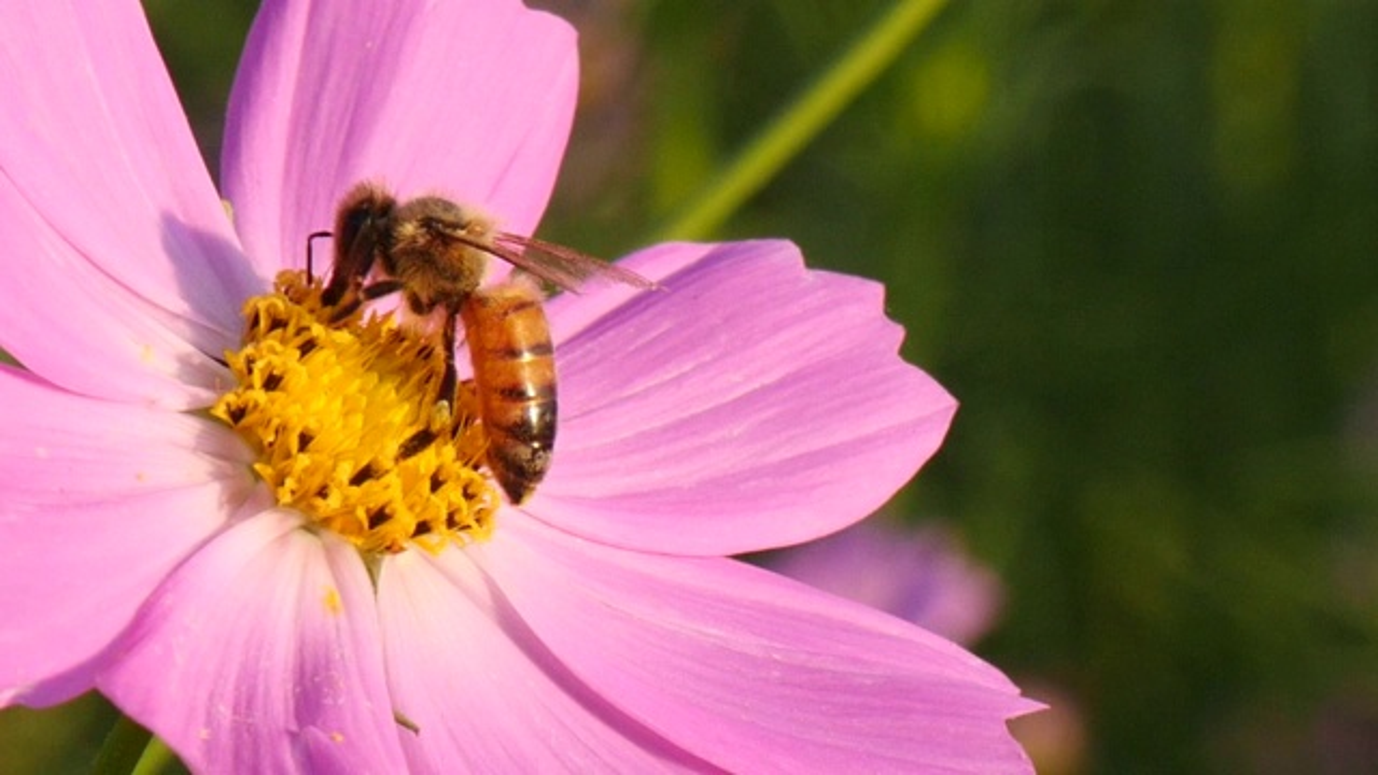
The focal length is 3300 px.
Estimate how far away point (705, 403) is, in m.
0.126
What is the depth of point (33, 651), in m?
0.095
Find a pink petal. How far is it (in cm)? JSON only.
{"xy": [735, 410], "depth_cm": 12.6}
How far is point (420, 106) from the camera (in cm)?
12.5
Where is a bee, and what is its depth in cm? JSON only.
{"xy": [489, 313], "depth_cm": 11.8}
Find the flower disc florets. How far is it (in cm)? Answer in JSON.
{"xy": [356, 423], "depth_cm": 11.7}
